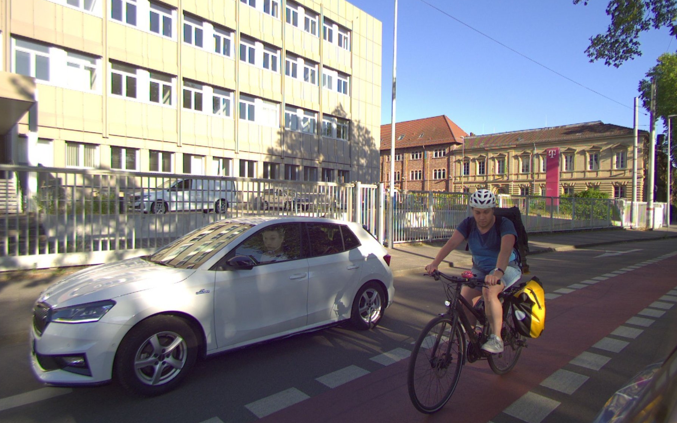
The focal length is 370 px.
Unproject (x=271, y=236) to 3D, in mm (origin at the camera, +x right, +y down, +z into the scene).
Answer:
(-793, 282, 4378)

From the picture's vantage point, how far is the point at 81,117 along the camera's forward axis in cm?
2195

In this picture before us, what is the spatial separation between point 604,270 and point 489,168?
52562mm

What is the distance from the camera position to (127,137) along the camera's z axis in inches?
938

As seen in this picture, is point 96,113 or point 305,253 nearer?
point 305,253

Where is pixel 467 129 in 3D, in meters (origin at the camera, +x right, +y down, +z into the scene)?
(23.89, -14.70, 70.22)

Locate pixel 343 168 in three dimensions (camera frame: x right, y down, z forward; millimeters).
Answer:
(445, -4388, 39071)

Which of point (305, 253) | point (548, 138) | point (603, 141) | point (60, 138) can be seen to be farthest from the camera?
point (548, 138)

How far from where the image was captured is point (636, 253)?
12854mm

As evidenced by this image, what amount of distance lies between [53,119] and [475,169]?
5445 centimetres

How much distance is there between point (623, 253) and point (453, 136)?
51.9 metres

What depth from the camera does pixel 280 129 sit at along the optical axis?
3303 centimetres

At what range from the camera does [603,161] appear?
48.5 m

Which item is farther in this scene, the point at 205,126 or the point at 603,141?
the point at 603,141

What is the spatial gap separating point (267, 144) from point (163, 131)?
8795 mm

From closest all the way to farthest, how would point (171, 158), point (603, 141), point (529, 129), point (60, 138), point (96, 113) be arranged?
point (60, 138), point (96, 113), point (171, 158), point (603, 141), point (529, 129)

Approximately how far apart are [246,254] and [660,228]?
100ft

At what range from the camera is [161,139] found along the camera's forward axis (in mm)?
25405

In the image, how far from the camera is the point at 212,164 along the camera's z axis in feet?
93.1

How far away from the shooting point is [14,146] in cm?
1832

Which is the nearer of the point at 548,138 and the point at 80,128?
the point at 80,128

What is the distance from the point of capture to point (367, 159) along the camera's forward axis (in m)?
42.1

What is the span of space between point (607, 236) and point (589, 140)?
37.3m
